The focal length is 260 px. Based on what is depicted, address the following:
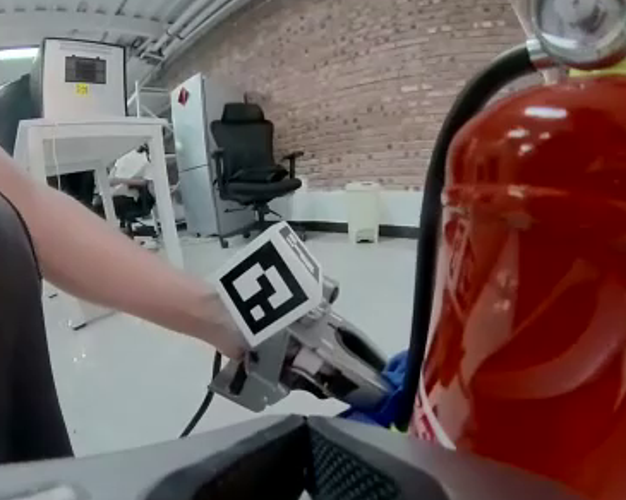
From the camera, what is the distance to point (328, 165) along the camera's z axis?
2221mm

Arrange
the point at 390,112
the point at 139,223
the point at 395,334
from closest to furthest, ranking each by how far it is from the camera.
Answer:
the point at 395,334 < the point at 390,112 < the point at 139,223

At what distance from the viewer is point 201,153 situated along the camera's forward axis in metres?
2.235

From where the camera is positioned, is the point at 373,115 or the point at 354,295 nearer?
the point at 354,295

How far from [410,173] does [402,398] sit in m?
1.910

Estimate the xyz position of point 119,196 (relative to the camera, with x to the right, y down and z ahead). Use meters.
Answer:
(-1.902, -0.588, 2.216)

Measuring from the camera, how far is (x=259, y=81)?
241.5cm

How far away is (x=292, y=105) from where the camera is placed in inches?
89.73

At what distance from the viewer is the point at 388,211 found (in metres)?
1.964

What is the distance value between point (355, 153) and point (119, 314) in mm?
1919

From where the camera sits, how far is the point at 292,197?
248.0 centimetres

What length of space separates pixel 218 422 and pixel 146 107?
429.8cm

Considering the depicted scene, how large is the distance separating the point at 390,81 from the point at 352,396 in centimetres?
214.5

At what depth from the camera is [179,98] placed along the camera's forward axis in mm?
2230

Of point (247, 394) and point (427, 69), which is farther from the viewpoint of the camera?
point (427, 69)

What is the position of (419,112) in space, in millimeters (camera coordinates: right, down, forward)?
(741, -990, 1691)

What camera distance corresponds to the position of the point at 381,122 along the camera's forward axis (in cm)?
186.6

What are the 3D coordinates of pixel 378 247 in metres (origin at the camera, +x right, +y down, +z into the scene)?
(0.421, -0.021, 1.656)

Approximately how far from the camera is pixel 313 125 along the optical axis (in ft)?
7.244

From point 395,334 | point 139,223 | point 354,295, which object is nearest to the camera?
point 395,334

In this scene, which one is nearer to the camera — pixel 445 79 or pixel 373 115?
pixel 445 79

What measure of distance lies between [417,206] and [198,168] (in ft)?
6.375

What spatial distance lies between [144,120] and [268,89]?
1.771 meters
